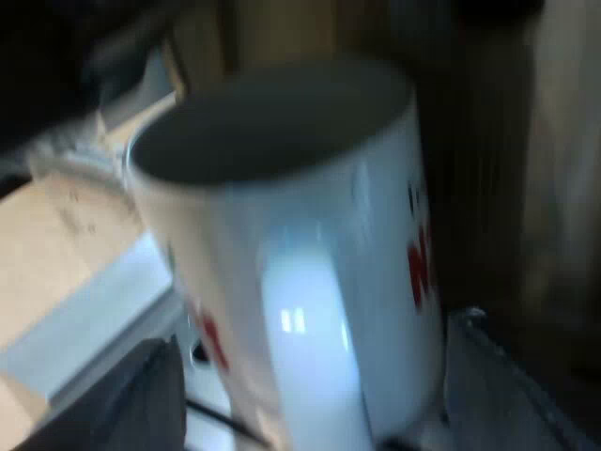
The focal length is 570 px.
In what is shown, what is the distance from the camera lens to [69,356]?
24.2 cm

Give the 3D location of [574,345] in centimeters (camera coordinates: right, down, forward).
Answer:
(8.6, 3.6, 18.8)

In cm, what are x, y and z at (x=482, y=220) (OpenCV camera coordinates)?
(5.9, -0.5, 19.8)

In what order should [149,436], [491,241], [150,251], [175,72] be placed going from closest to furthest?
[149,436] < [491,241] < [175,72] < [150,251]

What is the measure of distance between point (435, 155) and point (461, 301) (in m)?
0.06

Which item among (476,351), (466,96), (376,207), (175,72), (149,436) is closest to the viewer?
(149,436)

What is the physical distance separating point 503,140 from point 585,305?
0.215 feet

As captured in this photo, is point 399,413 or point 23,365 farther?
point 23,365

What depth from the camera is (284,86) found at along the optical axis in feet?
0.61

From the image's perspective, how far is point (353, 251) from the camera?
0.14 m

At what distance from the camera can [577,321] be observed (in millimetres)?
194

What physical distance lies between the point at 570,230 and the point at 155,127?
13.2 centimetres

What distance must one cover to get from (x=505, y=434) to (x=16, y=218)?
466 mm

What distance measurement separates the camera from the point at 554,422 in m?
0.09

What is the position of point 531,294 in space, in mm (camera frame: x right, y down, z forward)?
(78, 21, 203)

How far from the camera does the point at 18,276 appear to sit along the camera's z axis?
1.317ft

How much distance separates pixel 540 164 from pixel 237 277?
0.326 feet

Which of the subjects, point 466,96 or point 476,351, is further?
point 466,96

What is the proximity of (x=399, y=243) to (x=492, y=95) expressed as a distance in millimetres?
56

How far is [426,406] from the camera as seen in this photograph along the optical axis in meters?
0.18

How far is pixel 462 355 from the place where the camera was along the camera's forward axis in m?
0.12

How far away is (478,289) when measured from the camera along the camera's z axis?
0.705ft
